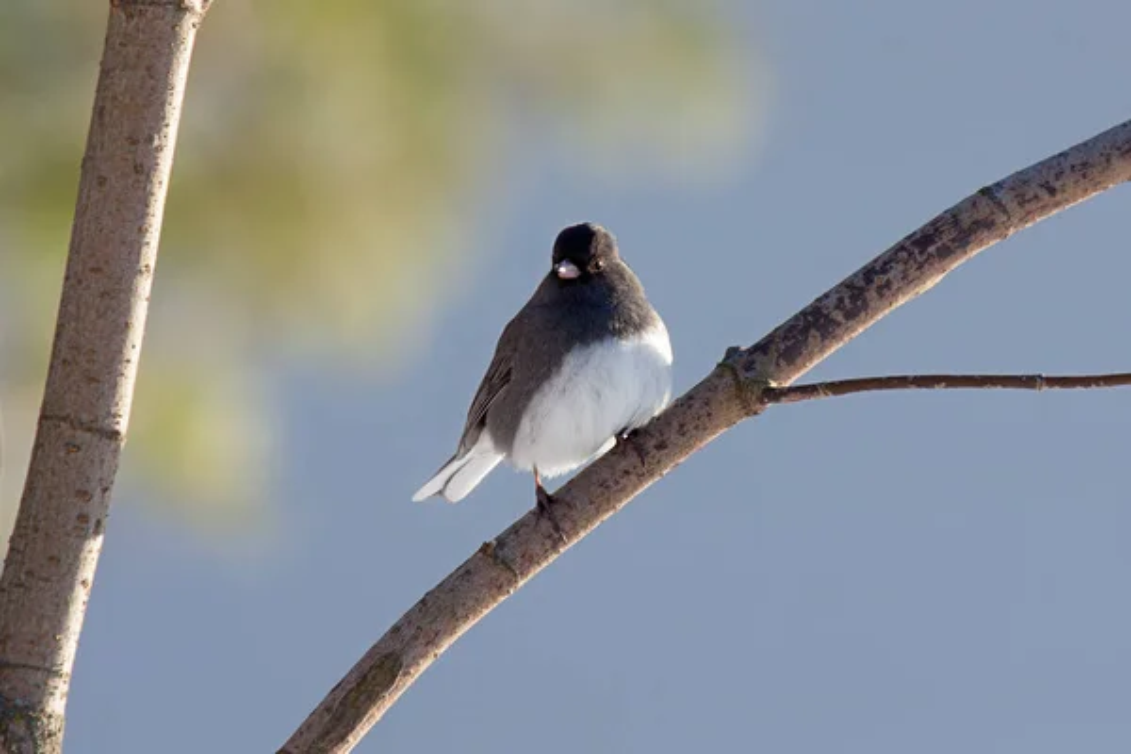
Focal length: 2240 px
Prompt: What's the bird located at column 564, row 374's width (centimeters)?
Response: Close to 6.2 centimeters.

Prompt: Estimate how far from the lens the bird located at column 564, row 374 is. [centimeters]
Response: Close to 81.5 centimeters.

